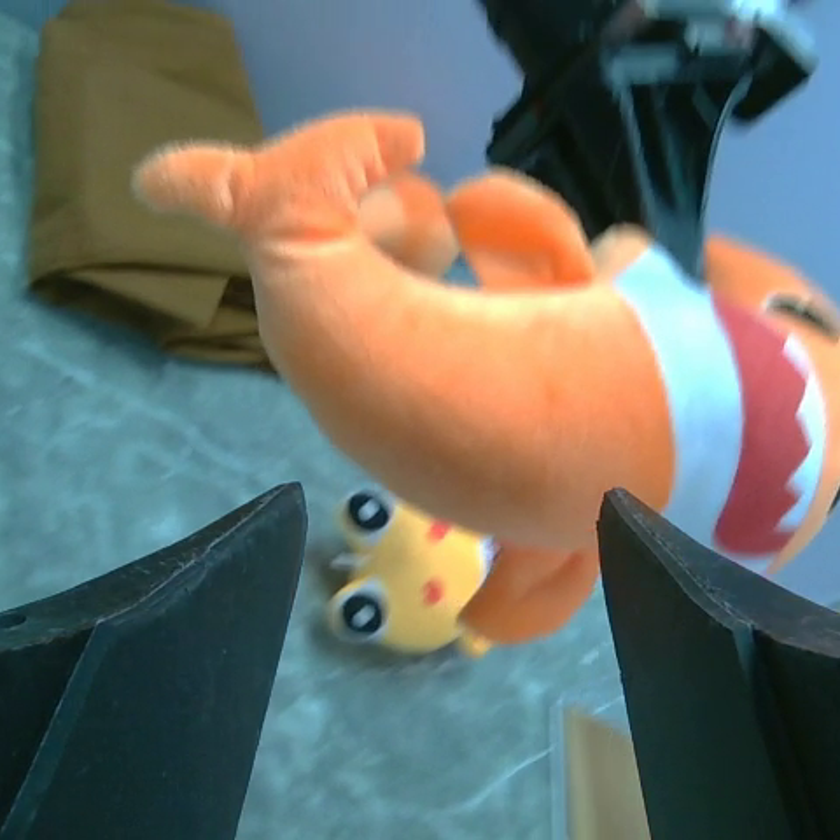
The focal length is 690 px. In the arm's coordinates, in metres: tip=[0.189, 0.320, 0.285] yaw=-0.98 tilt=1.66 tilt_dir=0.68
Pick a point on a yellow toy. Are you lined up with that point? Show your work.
Yellow toy: pixel (417, 567)
Going straight down, the gripper lands at: (2, 801)
Error right in the image ≈ 0.154 m
Error up in the image ≈ 0.157 m
Image right, in the arm's axes = (cos(yaw), sin(yaw)) = (cos(-0.98), sin(-0.98)) = (0.557, -0.830)
Image up, in the arm's axes = (-sin(yaw), cos(yaw)) = (0.830, 0.557)
Move = error right × image right + error up × image up = 0.154 × (0.557, -0.830) + 0.157 × (0.830, 0.557) = (0.216, -0.040) m
Goal = tip + move = (0.189, 0.320) + (0.216, -0.040) = (0.405, 0.280) m
Distance to move = √(0.216² + (-0.040)²) = 0.220 m
Lined up (within 0.02 m)? 0.220 ≥ 0.02, so no
